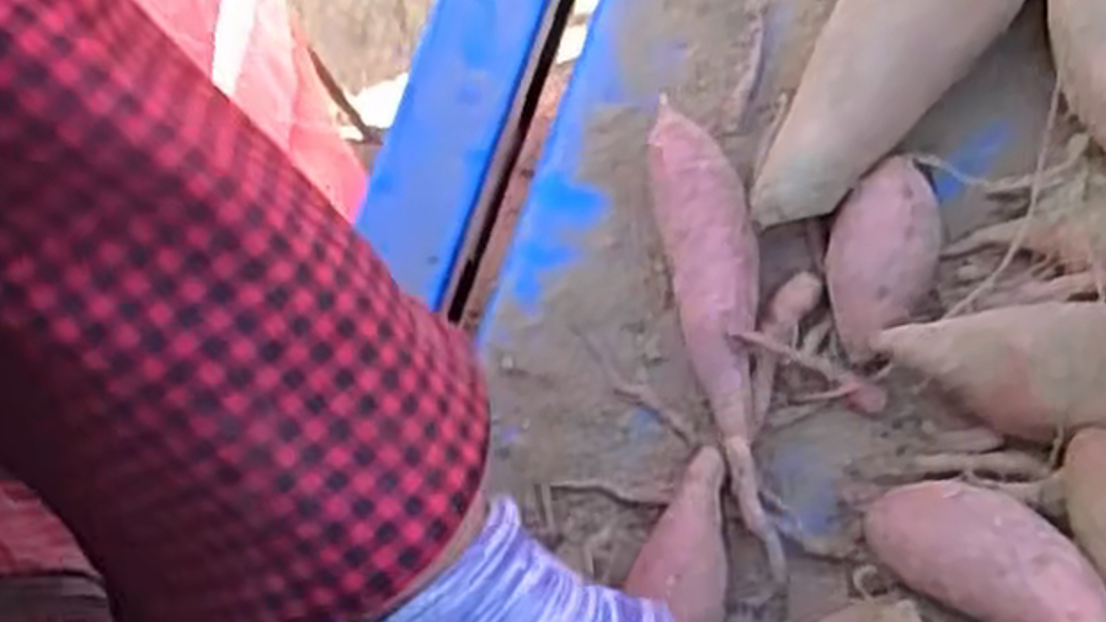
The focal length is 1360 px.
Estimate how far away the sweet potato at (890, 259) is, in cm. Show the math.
Opposite edges: (903, 154), (860, 363)
True size ≈ 7.3 cm
Apparent size = sqrt((903 - 860)^2 + (363 - 154)^2) = 213 px
Depth = focal length * true size / apparent size = 1360 * 7.3 / 213 = 46.6 cm
